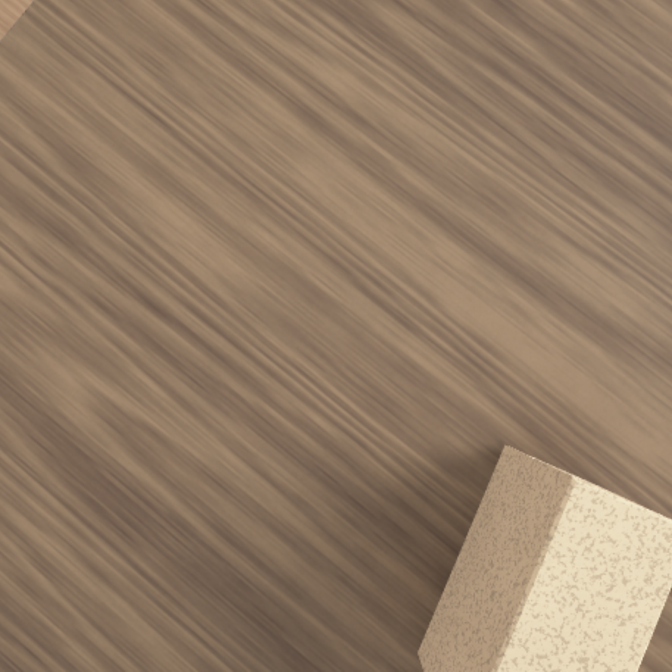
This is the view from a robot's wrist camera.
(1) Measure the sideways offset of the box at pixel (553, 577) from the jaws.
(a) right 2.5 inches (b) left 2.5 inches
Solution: (a)
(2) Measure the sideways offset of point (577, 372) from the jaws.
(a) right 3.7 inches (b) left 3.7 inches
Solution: (a)
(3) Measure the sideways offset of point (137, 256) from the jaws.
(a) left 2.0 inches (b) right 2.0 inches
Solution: (a)
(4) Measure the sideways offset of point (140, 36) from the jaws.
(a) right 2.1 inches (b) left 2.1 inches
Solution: (b)
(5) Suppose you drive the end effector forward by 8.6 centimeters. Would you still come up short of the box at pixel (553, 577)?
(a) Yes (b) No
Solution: (b)
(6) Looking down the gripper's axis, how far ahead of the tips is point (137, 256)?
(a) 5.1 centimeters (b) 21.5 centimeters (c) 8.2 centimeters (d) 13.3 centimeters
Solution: (d)
